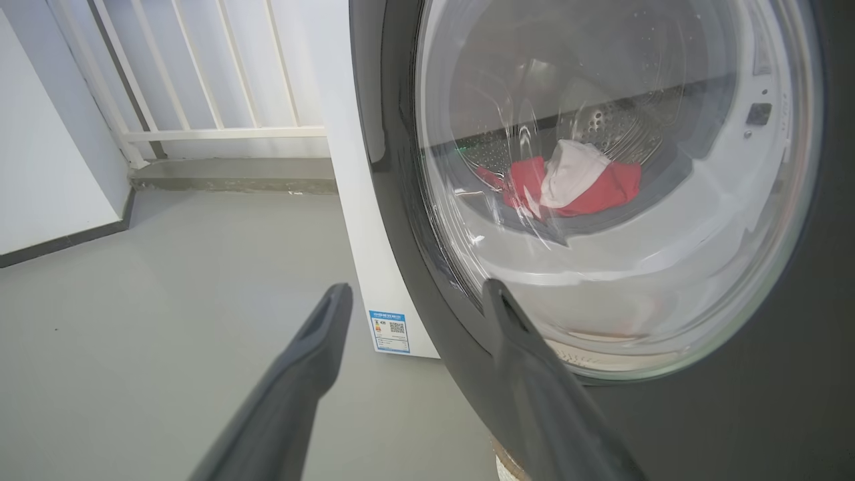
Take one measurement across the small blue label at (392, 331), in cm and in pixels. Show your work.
Physical span ≈ 6.8 cm
Opposite edges: (372, 335), (407, 329)
Apparent span = √((407 - 372)² + (335 - 329)²) = 36 px
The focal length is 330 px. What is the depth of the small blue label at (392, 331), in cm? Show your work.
Distance = focal length · physical span / apparent span = 330 · 6.8 / 36 = 62.3 cm
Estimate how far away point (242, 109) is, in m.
1.163
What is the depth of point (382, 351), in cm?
62.7
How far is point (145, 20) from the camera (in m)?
1.029
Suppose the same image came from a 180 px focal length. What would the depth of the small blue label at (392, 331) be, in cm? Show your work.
Distance = focal length · physical span / apparent span = 180 · 6.8 / 36 = 34.0 cm
